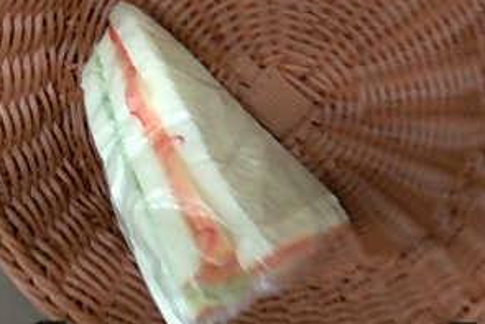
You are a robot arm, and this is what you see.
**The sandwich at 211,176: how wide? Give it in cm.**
7.6 centimeters

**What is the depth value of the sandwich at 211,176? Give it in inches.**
9.3 inches

